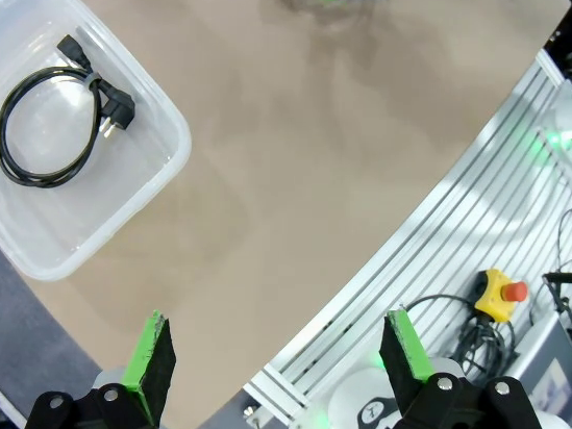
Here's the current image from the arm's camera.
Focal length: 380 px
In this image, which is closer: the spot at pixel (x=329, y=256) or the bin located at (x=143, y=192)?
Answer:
The bin located at (x=143, y=192)
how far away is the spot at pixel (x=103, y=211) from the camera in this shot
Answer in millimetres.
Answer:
Approx. 402 mm
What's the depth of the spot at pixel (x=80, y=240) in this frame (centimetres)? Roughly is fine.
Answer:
Approx. 39 cm
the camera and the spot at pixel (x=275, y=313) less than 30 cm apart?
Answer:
No
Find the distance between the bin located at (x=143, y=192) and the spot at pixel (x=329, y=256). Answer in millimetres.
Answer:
Approx. 240 mm
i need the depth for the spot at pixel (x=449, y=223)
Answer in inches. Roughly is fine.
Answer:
Approx. 26 in
